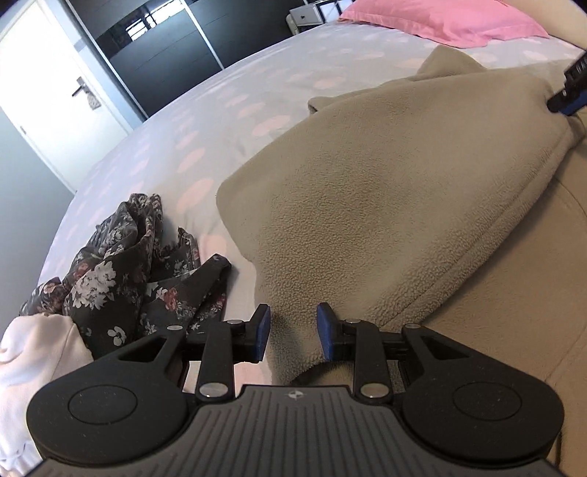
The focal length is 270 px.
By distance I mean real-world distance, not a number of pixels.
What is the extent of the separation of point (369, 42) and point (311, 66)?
22.4 centimetres

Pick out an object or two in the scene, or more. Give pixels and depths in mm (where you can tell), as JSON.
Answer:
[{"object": "white door", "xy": [48, 99]}, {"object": "white cloth", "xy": [29, 352]}, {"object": "dark floral garment", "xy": [125, 275], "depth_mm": 211}, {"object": "beige fleece garment", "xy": [385, 206], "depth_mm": 176}]

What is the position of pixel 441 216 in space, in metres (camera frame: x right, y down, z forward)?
(0.090, -0.018, 0.152)

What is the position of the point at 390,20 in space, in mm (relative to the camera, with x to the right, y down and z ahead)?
(325, -778, 666)

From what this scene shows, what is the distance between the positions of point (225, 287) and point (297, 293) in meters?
0.11

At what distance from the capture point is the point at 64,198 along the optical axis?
1.67m

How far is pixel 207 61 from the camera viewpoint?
1713 mm

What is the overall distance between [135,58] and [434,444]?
2.41 m

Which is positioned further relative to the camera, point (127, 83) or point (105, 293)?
point (127, 83)

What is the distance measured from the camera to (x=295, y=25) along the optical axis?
5.021 ft

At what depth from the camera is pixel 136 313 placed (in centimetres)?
22.0

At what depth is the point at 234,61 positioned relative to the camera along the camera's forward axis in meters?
1.79

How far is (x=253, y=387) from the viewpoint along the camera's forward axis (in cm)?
6.2

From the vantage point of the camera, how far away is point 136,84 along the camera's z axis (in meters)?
1.61

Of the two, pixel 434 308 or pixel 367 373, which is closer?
pixel 367 373

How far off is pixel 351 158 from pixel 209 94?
2.813 ft

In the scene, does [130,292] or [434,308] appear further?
[130,292]

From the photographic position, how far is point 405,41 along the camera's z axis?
1.790ft
